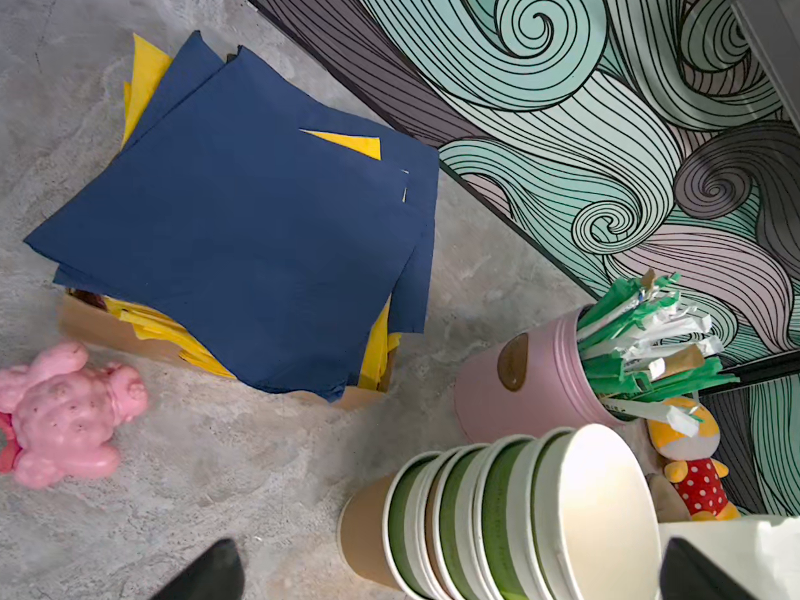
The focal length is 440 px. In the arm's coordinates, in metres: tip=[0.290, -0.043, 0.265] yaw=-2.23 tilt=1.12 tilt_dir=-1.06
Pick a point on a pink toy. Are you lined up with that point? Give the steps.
Pink toy: pixel (55, 418)
Spot straight below the gripper: (186, 569)
Offset right in the picture ≈ -0.085 m
Offset up in the picture ≈ 0.064 m
Picture right, in the arm's axes = (cos(yaw), sin(yaw)) = (cos(-2.23), sin(-2.23)) = (-0.612, -0.790)
Picture up, in the arm's axes = (-sin(yaw), cos(yaw)) = (0.790, -0.612)
Move = offset right · picture right + offset up · picture up = -0.085 · (-0.612, -0.790) + 0.064 · (0.790, -0.612) = (0.103, 0.028) m
New position = tip + move = (0.290, -0.043) + (0.103, 0.028) = (0.393, -0.015) m
Distance to move = √(0.103² + 0.028²) = 0.107 m
Lined up (within 0.02 m)? 0.107 ≥ 0.02, so no
